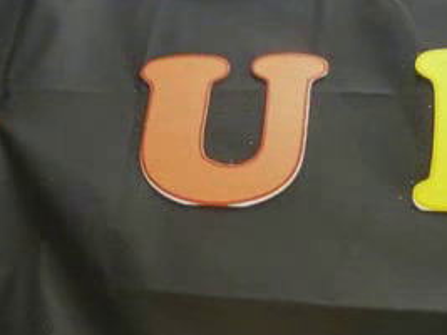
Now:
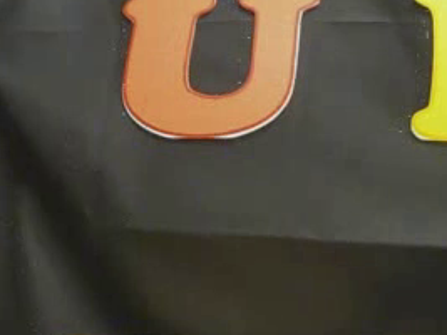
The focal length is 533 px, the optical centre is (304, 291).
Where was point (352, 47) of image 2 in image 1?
[358, 118]
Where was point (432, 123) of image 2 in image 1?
[432, 193]
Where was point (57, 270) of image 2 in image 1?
[77, 327]
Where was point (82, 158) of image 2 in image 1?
[102, 219]
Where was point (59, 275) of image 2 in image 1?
[79, 332]
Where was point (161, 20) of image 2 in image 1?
[177, 86]
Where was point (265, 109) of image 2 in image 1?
[276, 179]
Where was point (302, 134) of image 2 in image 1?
[310, 204]
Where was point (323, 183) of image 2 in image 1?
[330, 250]
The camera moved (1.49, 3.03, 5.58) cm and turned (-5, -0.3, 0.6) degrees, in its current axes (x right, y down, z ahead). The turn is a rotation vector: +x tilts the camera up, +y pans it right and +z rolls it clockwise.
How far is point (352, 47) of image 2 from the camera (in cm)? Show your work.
Same point in image 1: (358, 118)
Lens distortion: too large to triangulate
Depth by eye ≈ 70.6 cm
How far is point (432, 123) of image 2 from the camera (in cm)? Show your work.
Same point in image 1: (432, 193)
Lens distortion: too large to triangulate
Depth by eye ≈ 69.9 cm
